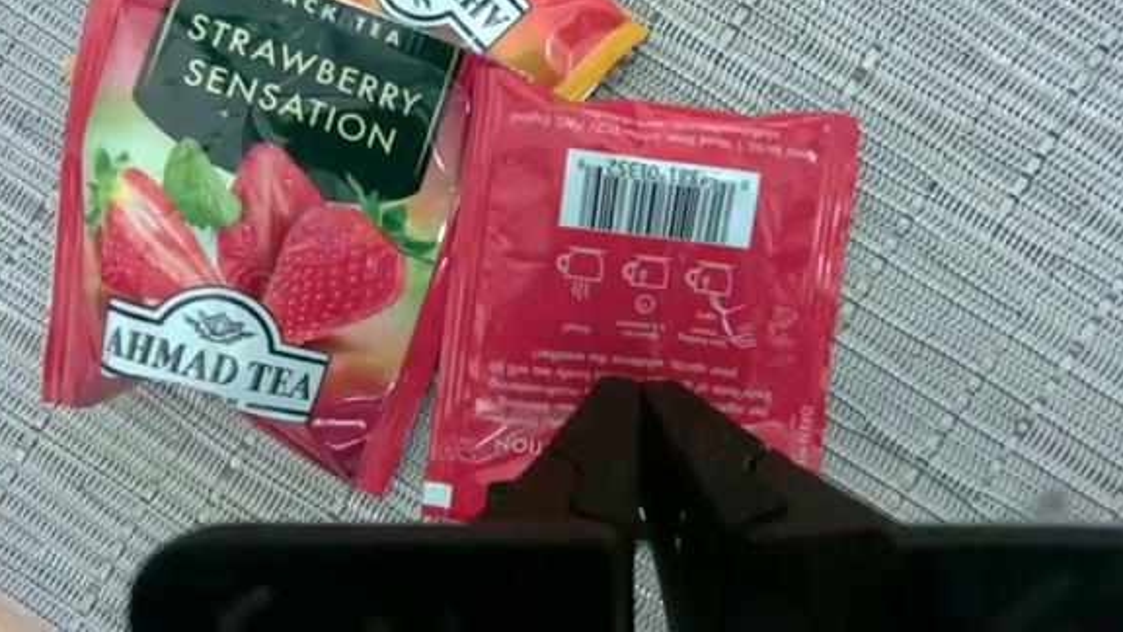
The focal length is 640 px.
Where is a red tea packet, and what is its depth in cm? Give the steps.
Position in the image: (648, 281)
Edge pixels: (454, 289), (832, 336)
Span in pixels = sqrt((832 - 454)**2 + (336 - 289)**2) = 381 px
Real span ~ 6.0 cm
Distance = focal length * real span / span in pixels = 640 * 6.0 / 381 = 10.1 cm
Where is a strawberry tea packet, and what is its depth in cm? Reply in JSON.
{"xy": [258, 203], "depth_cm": 9.4}
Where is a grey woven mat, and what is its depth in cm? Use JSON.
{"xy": [999, 223], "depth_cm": 10.4}
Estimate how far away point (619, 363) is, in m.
0.10
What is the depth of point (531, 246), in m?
0.10
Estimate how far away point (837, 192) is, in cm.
10.1
